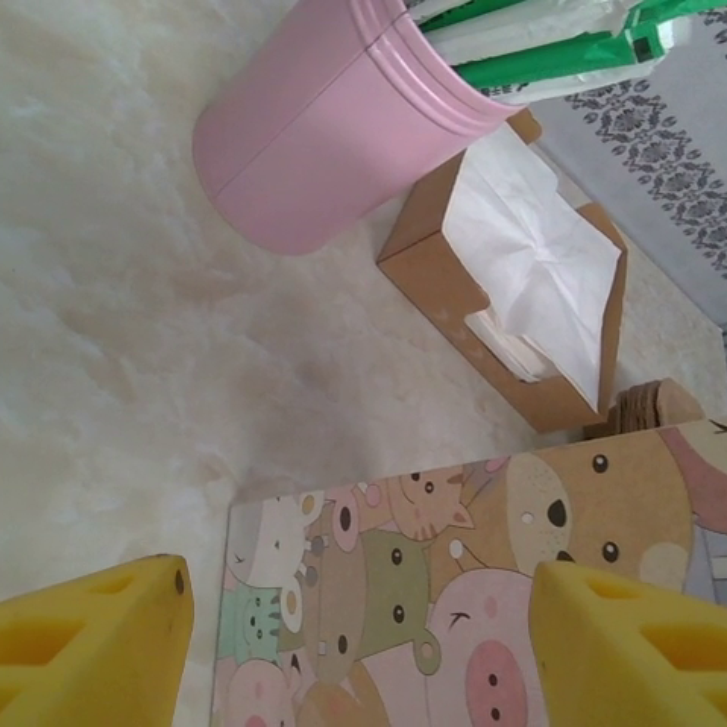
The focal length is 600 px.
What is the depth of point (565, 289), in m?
0.487
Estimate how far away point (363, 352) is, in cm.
38.3
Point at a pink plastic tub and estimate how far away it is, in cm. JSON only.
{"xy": [345, 110], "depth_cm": 25.9}
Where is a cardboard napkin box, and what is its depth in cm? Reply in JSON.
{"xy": [419, 261], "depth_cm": 39.2}
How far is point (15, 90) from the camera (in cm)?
27.8
